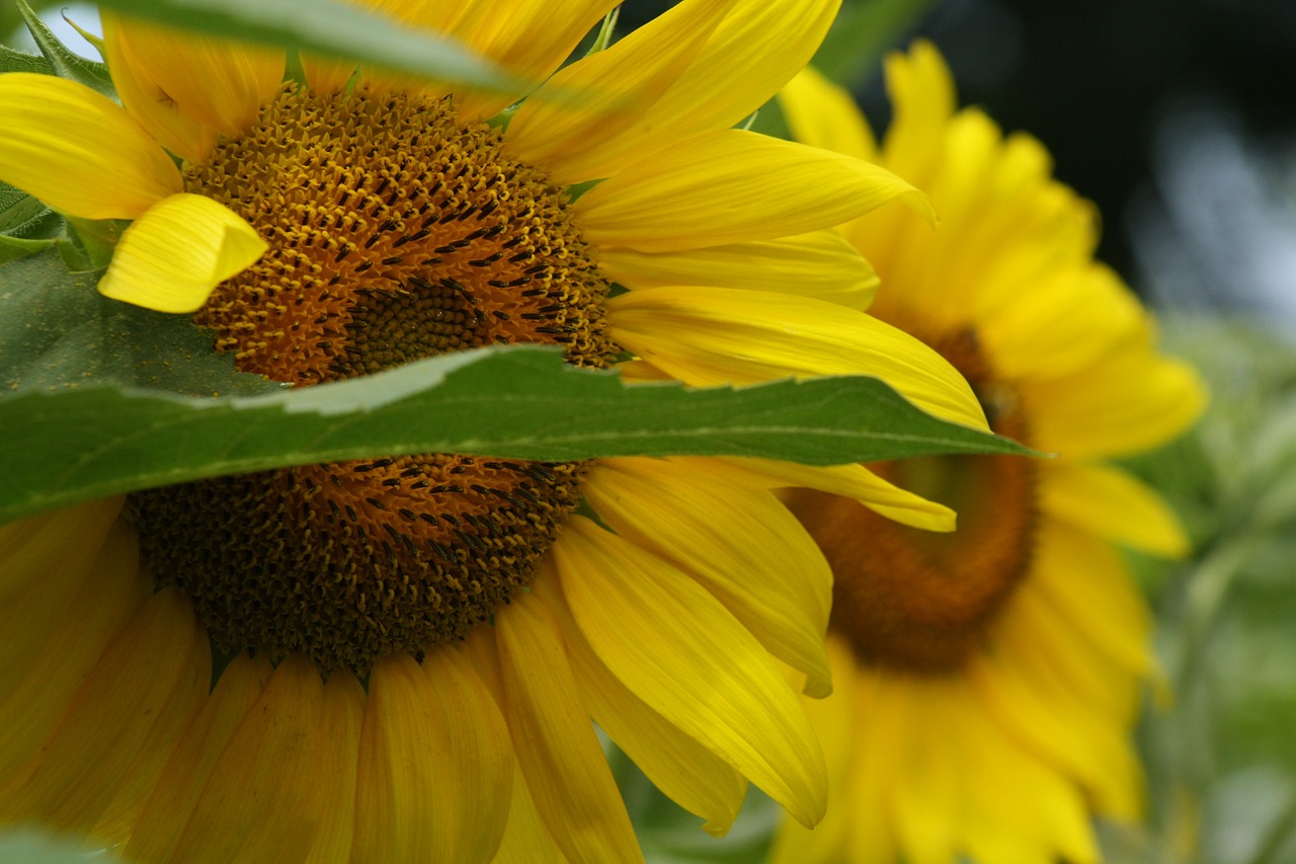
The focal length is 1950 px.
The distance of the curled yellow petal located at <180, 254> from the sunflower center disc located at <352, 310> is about 66 millimeters.
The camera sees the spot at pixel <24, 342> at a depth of 354 millimeters.
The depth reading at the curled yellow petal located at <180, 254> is 361 millimeters.
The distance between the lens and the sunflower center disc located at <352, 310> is 423 millimeters.
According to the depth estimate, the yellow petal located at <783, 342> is 435 millimeters from the camera.
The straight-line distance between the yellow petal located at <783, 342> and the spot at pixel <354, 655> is 118 millimeters.
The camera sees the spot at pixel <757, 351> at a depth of 436 millimeters.
